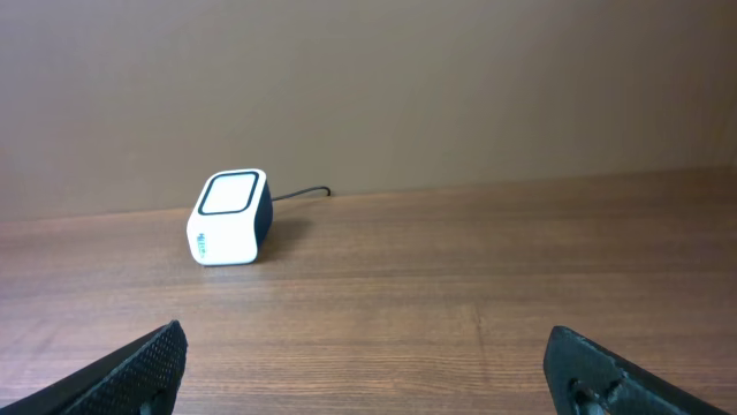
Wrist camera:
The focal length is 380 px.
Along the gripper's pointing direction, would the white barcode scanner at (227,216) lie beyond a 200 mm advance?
Yes.
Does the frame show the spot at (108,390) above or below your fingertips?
In the frame, the spot at (108,390) is below the fingertips.
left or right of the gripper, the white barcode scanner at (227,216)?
Going by the photo, left.
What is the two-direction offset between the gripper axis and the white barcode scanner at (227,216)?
You'd move 176 mm left and 136 mm down.
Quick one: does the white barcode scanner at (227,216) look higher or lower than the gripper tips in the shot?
The white barcode scanner at (227,216) is higher in the shot.
